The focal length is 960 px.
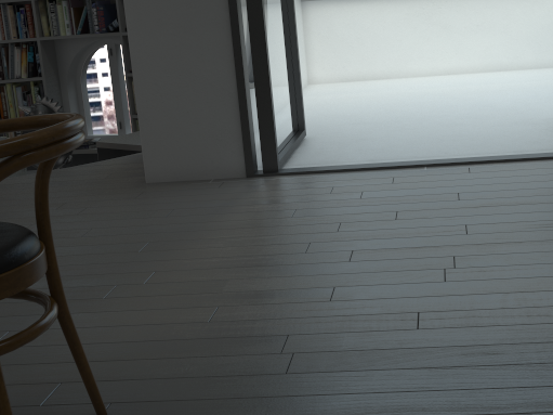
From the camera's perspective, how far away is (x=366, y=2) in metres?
8.40

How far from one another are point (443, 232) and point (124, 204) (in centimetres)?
166

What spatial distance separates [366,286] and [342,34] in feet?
18.9

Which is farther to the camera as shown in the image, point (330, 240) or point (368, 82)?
point (368, 82)

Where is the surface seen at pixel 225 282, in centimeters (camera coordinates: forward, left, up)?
(323, 17, -25)

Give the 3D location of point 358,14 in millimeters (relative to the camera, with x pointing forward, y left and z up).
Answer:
(8438, -730, 1714)

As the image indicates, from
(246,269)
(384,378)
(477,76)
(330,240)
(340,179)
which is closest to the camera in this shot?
(384,378)

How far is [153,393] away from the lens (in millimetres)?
2416

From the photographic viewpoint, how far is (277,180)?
186 inches

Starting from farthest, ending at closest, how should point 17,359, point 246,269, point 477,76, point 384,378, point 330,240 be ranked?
point 477,76 → point 330,240 → point 246,269 → point 17,359 → point 384,378

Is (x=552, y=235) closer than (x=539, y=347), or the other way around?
(x=539, y=347)

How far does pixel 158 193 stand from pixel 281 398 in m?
2.52

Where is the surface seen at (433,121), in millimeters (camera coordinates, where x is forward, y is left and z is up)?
(6011, -995, 542)

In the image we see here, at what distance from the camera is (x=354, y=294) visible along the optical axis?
2.97 meters

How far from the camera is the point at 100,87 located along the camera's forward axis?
29.0 metres

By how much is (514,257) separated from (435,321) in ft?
2.02

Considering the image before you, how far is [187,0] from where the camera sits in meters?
4.70

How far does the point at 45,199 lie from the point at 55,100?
7727 millimetres

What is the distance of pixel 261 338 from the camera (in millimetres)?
2696

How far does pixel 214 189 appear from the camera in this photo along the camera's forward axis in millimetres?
4674

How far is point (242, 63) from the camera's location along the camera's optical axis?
15.5 feet

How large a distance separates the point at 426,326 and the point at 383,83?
5.76 meters

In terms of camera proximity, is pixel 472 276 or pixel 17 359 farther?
pixel 472 276
